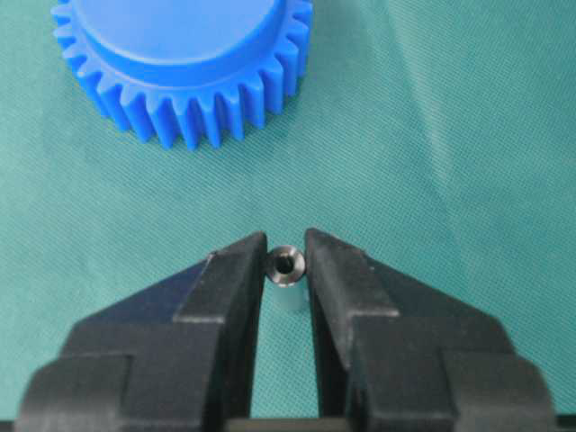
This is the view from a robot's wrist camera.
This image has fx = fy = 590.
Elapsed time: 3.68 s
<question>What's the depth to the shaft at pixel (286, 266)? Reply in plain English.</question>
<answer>The camera is separated from the shaft at pixel (286, 266) by 16.7 centimetres.</answer>
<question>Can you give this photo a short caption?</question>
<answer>Gripper reaching for a small peg</answer>
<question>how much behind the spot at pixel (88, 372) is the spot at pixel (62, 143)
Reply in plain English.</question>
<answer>Measured from the camera, the spot at pixel (62, 143) sits behind the spot at pixel (88, 372) by 13.4 centimetres.</answer>
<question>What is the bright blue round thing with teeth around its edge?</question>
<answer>A plastic gear</answer>
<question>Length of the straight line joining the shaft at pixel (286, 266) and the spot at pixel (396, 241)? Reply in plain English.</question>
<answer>The segment joining the shaft at pixel (286, 266) and the spot at pixel (396, 241) has a length of 5.0 centimetres.</answer>
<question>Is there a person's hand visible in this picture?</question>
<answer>No, there is no hand in view.</answer>
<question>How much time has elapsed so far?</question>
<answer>The elapsed time is 3.68 s.</answer>
